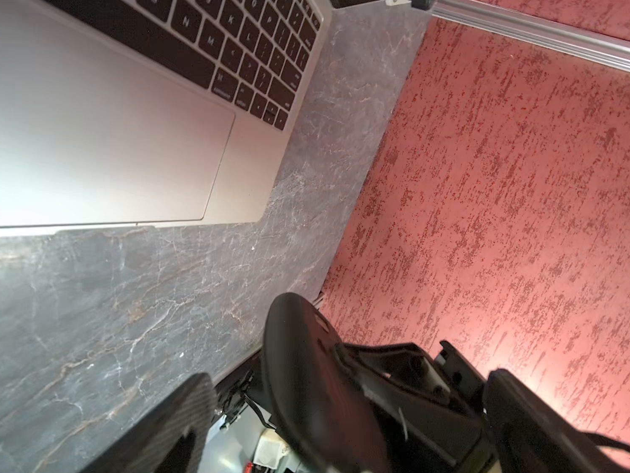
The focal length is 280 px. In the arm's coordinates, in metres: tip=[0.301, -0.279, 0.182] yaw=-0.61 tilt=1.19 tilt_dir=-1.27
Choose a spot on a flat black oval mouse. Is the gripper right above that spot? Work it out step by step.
Flat black oval mouse: pixel (311, 389)
Going straight down, the gripper lands at: (37, 192)
Offset right in the picture ≈ -0.007 m (as if seen from straight overhead; perspective puts the point's pixel right of the landing spot)
Offset up in the picture ≈ -0.002 m
Picture right, in the arm's axes = (cos(yaw), sin(yaw)) = (cos(-0.61), sin(-0.61)) = (0.820, -0.573)
Picture up, in the arm's axes = (-sin(yaw), cos(yaw)) = (0.573, 0.820)
Move = offset right × picture right + offset up × picture up = -0.007 × (0.820, -0.573) + (-0.002) × (0.573, 0.820) = (-0.007, 0.002) m
New position = tip + move = (0.301, -0.279) + (-0.007, 0.002) = (0.294, -0.277) m
Distance to move = √((-0.007)² + 0.002²) = 0.007 m
Lined up (within 0.02 m)? 0.007 < 0.02, so yes
